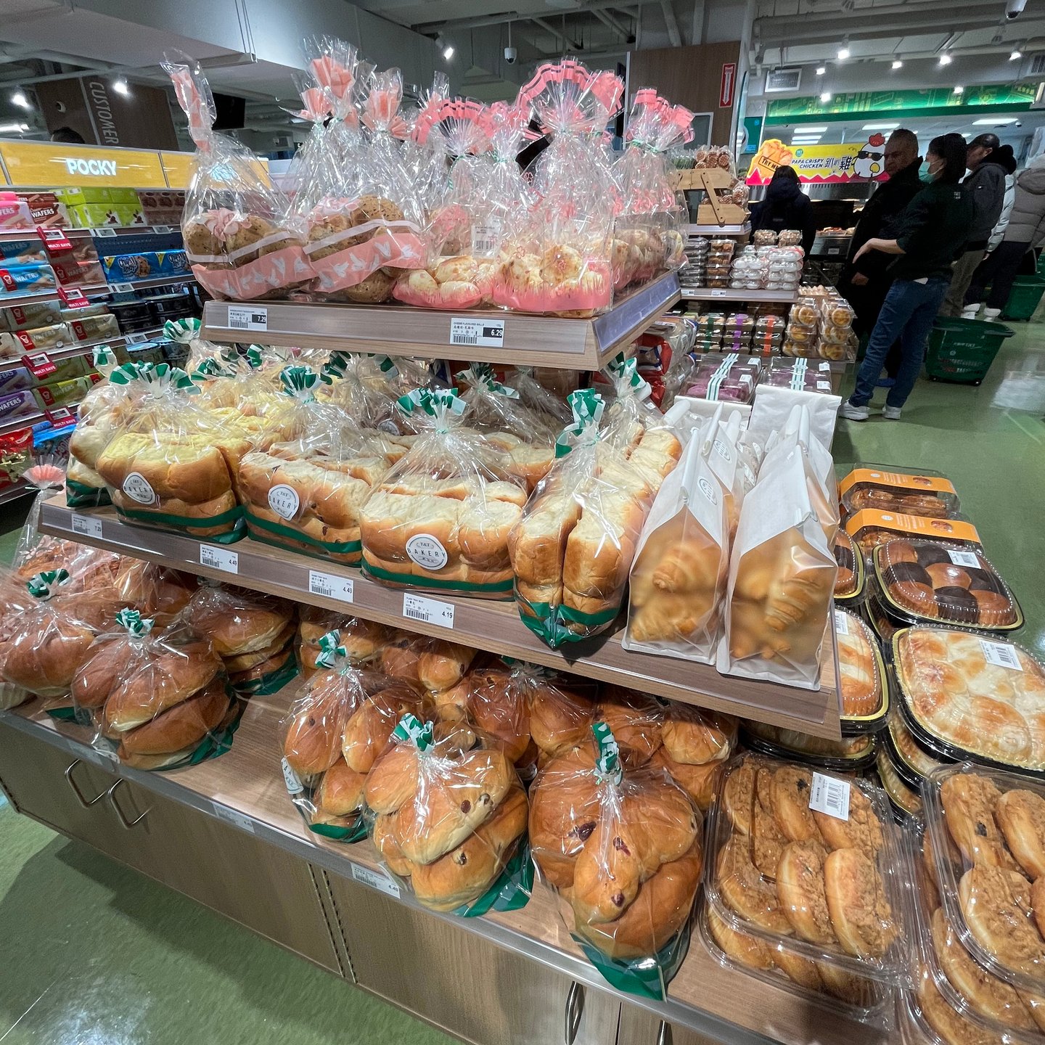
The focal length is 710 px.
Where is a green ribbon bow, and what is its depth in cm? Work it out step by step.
Pixel: (582, 420)
Opposite edges: (564, 456), (595, 390)
Size in the image = √((595 − 564)² + (456 − 390)²) = 73 px
Physical size ≈ 7.1 cm
Distance = focal length × physical size / size in the image = 710 × 7.1 / 73 = 69.1 cm
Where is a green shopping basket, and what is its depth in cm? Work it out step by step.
Pixel: (964, 349)
Opposite edges: (925, 366), (1009, 328)
Size in the image = √((1009 − 925)² + (366 − 328)²) = 92 px
Physical size ≈ 44.7 cm
Distance = focal length × physical size / size in the image = 710 × 44.7 / 92 = 345.0 cm
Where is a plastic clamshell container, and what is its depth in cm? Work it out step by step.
Pixel: (809, 867)
Opposite edges: (721, 778), (905, 976)
Size in the image = √((905 − 721)² + (976 − 778)²) = 270 px
Physical size ≈ 25.5 cm
Distance = focal length × physical size / size in the image = 710 × 25.5 / 270 = 67.1 cm
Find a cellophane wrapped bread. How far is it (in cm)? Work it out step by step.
Pixel: (617, 860)
Opposite edges: (584, 741), (660, 998)
Size in the image = √((660 − 584)² + (998 − 741)²) = 268 px
Physical size ≈ 25.1 cm
Distance = focal length × physical size / size in the image = 710 × 25.1 / 268 = 66.5 cm
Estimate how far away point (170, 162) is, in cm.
338.0
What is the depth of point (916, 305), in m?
2.682
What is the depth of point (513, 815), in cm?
73.5
